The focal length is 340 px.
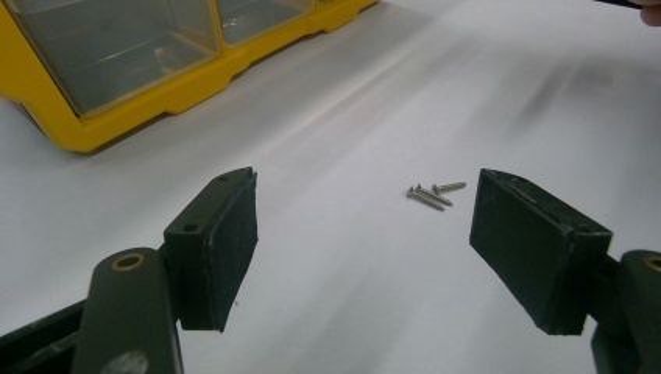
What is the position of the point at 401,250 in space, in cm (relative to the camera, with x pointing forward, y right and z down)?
(18.7, 3.9, 3.5)

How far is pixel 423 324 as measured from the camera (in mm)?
160

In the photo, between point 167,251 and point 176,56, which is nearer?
point 167,251

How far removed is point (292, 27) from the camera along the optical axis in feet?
1.057

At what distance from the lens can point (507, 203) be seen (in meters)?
0.088

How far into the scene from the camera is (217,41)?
0.266 meters

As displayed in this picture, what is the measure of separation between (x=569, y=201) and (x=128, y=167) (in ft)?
0.943

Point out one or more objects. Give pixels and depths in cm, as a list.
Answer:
- screws (435, 190): 21.5 cm

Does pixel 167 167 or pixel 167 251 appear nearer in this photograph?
pixel 167 251

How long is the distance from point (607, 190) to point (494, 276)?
0.115 metres

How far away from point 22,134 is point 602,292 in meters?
0.330

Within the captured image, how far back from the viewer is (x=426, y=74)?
0.312m

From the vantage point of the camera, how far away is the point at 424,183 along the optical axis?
22.1 cm

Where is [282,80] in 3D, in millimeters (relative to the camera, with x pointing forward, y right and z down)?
(300, -42, -95)

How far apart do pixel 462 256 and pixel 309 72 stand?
0.210 meters

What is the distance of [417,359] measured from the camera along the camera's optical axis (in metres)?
0.149

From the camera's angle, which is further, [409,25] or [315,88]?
[409,25]

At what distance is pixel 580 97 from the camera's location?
293 mm
